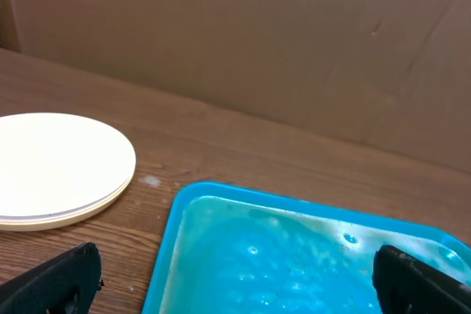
The distance from the gripper fingertips to the white plate located at 45,162 is what?
Answer:
12.7 in
